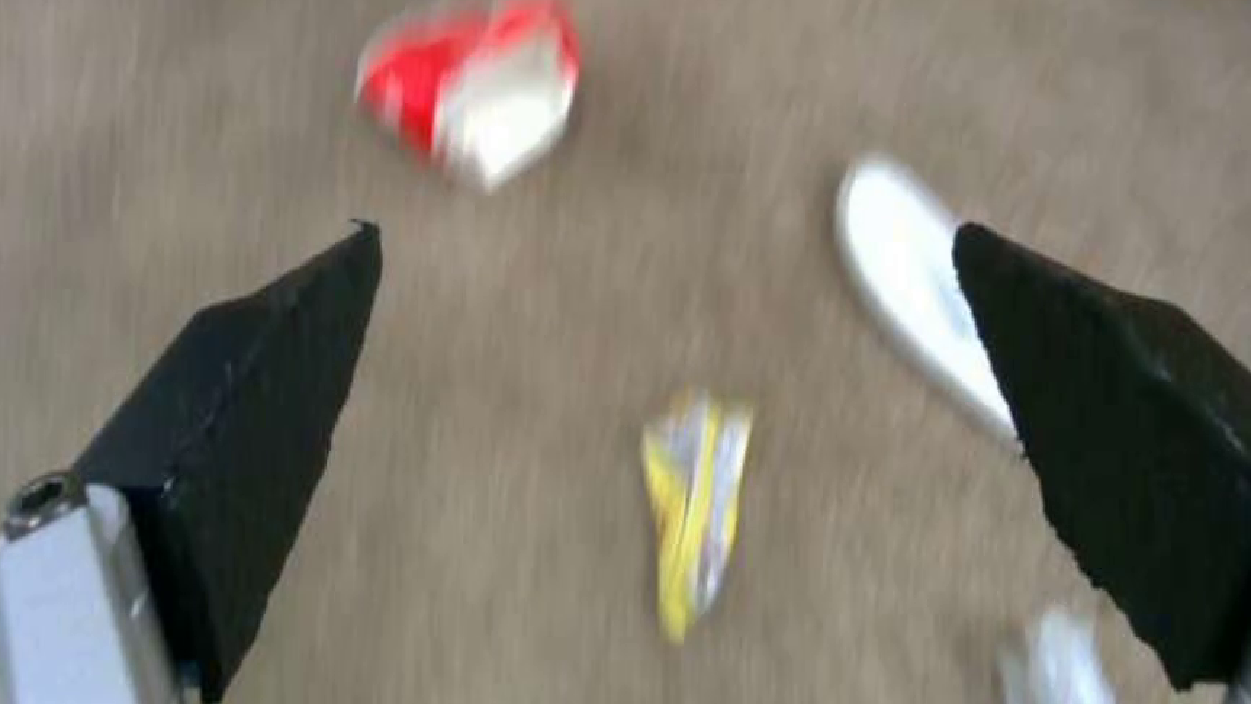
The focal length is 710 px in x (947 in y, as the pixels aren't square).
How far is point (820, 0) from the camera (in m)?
0.646
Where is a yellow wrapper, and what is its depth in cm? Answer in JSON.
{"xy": [697, 502], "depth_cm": 41.4}
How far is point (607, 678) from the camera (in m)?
0.367
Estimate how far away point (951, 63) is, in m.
0.642
